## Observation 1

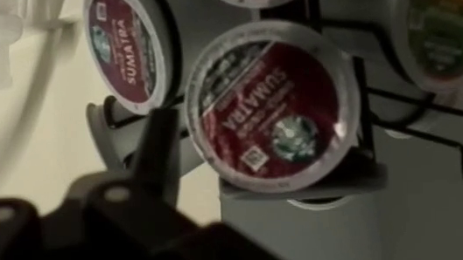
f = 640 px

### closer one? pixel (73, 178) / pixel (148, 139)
Pixel (148, 139)

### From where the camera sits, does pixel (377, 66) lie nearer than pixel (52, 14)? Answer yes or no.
Yes

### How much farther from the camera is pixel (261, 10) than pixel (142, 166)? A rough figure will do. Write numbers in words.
Seventy-seven millimetres

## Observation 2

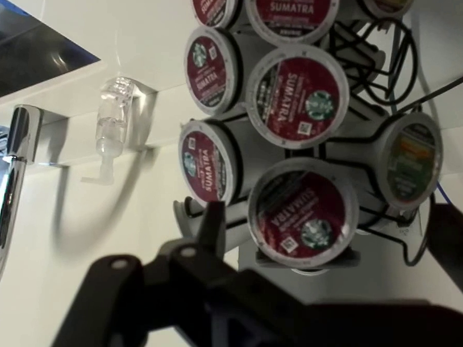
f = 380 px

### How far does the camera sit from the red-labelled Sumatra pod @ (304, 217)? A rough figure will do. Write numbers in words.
One hundred sixty-six millimetres

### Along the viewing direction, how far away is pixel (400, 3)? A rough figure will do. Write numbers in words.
Two hundred twenty-seven millimetres

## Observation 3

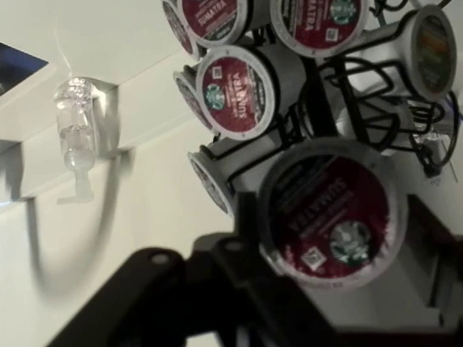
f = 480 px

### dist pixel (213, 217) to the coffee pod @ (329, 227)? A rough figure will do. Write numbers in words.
Five hundred thirteen millimetres

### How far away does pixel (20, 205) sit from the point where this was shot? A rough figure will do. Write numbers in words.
Eight hundred seventy-one millimetres

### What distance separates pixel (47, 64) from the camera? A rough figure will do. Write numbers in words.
Six hundred ninety-six millimetres

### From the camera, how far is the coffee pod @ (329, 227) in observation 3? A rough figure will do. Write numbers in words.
One hundred fifty-one millimetres

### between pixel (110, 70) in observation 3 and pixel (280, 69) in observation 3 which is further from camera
Pixel (110, 70) in observation 3

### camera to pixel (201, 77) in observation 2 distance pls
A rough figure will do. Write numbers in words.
Two hundred twenty-five millimetres

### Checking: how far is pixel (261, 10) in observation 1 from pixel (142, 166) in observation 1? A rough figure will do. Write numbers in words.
Ninety-four millimetres

